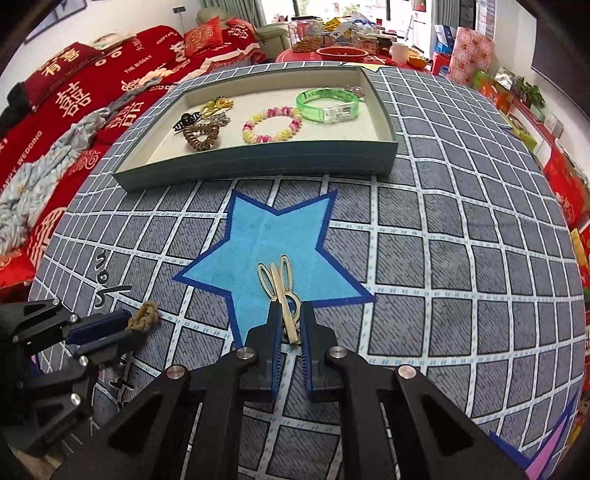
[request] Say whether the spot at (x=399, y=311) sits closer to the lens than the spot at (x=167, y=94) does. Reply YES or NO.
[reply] YES
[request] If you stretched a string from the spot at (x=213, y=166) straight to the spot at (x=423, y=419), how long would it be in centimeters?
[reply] 20.9cm
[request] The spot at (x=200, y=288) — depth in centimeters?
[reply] 14.6cm
